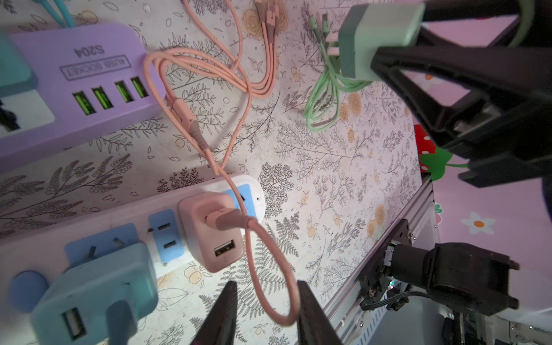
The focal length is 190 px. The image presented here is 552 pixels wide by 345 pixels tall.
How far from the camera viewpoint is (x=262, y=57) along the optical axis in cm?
22.2

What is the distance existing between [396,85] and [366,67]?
0.081ft

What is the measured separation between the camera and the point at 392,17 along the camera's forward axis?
11.8 centimetres

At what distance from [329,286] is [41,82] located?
0.344 meters

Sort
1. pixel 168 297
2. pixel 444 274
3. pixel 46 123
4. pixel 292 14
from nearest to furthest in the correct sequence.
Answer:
pixel 46 123 → pixel 168 297 → pixel 292 14 → pixel 444 274

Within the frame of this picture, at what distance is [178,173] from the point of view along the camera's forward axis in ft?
0.554

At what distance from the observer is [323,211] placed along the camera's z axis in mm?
281

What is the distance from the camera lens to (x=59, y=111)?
0.106 meters

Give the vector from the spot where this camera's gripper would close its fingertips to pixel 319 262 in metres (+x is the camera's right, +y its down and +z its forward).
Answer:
(0.074, 0.058, 0.180)

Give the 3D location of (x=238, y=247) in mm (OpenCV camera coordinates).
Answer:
(-18, 38, 119)

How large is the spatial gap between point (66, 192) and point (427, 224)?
702mm

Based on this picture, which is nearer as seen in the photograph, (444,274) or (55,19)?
(55,19)

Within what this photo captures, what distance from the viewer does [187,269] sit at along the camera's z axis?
0.173 m

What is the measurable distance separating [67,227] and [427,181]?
700 millimetres

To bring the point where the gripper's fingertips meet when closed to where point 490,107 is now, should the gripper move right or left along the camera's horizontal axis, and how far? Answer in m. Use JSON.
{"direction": "right", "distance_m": 0.120}

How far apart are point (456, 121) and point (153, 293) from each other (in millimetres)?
201

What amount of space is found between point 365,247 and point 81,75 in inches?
16.03

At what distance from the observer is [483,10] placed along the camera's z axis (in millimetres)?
108

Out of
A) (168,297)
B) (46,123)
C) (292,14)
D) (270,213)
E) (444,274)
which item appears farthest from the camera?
(444,274)

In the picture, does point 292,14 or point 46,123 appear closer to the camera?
point 46,123

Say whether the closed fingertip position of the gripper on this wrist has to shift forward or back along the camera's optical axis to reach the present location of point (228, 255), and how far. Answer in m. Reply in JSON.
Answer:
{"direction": "forward", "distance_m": 0.021}

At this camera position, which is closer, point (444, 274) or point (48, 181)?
point (48, 181)

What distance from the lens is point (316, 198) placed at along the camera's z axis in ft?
0.895

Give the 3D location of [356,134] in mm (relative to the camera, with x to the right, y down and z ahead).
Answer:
(155, -75, 334)

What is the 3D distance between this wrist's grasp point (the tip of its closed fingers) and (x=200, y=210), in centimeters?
5.3

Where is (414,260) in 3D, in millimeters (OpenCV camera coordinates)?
(254, 128, 333)

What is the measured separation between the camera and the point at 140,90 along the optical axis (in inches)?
5.09
